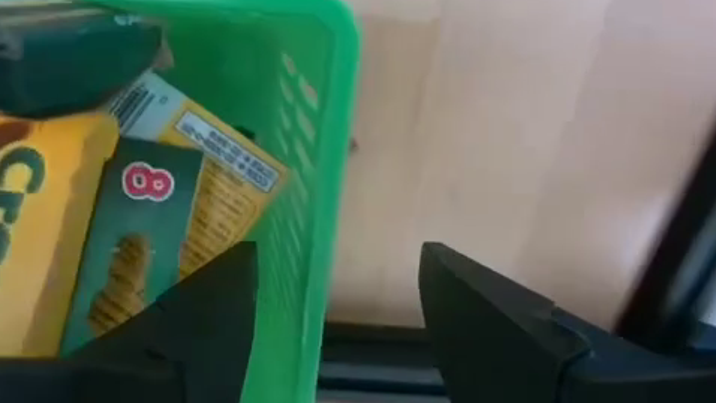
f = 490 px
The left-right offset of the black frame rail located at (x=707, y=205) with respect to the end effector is 12.9 centimetres to the right.
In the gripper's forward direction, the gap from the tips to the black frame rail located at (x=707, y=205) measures 5.2 centimetres.
